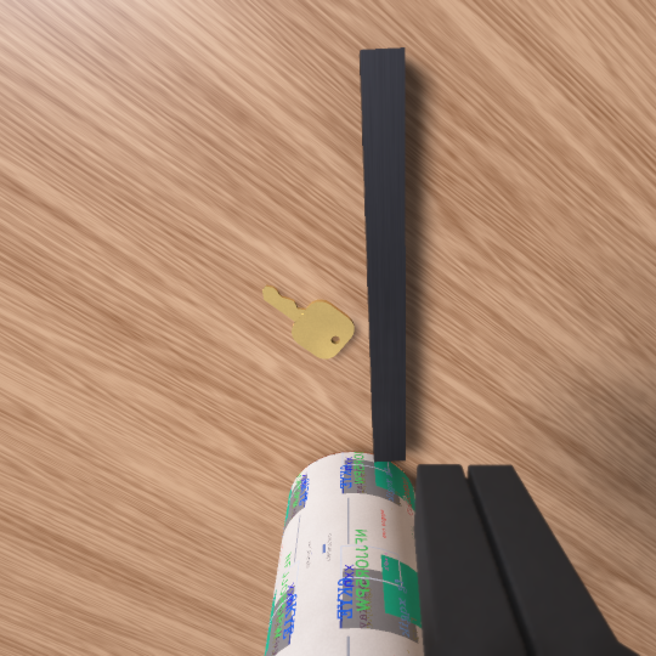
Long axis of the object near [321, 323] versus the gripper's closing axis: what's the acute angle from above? about 39 degrees
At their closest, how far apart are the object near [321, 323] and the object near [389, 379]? about 6 millimeters
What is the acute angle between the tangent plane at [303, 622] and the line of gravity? about 0 degrees
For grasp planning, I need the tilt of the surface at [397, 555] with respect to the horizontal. about 90 degrees
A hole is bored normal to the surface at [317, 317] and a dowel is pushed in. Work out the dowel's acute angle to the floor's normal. about 0 degrees
